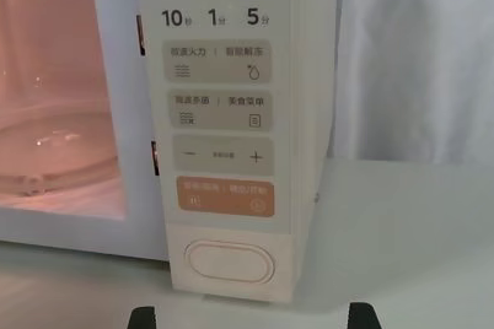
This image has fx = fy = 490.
<question>Please determine how far apart the button at (230, 262) and the orange key at (226, 197) are.</question>
<answer>About 4.7 centimetres, straight-line.</answer>
